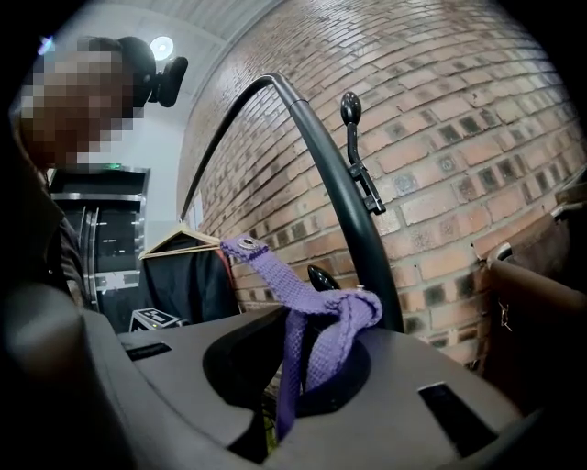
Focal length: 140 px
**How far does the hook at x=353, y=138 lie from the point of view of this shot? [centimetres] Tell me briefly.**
The distance between the lens and the hook at x=353, y=138 is 11.1 centimetres.

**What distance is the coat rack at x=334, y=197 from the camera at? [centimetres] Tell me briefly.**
From the viewpoint of this photo, the coat rack at x=334, y=197 is 11.9 centimetres away.

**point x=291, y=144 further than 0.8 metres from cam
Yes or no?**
no

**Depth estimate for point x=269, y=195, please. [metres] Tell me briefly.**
Seen from the camera, point x=269, y=195 lies at a depth of 0.498 metres.

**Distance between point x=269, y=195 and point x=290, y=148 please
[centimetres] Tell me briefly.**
A straight line from point x=269, y=195 to point x=290, y=148 would be 18.3 centimetres long.

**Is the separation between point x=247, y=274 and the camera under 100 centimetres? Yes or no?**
yes

